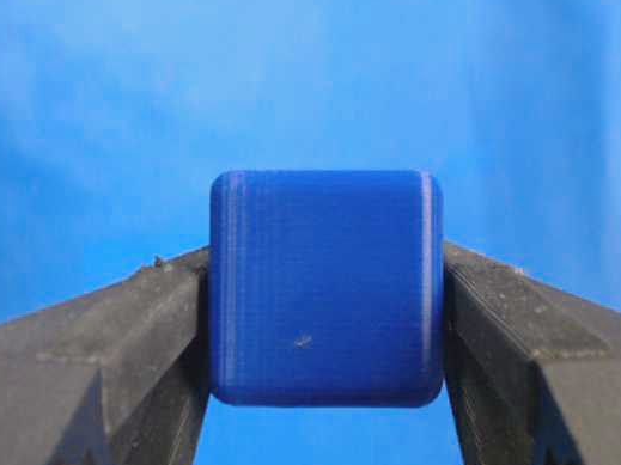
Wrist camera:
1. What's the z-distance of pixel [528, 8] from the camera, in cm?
about 45.4 cm
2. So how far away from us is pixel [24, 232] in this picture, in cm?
about 42.7 cm
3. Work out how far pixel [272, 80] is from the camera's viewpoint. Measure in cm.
about 44.9 cm
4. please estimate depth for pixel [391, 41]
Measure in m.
about 0.452 m
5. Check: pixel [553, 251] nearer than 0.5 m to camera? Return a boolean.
true
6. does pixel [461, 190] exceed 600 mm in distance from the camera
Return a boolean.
false
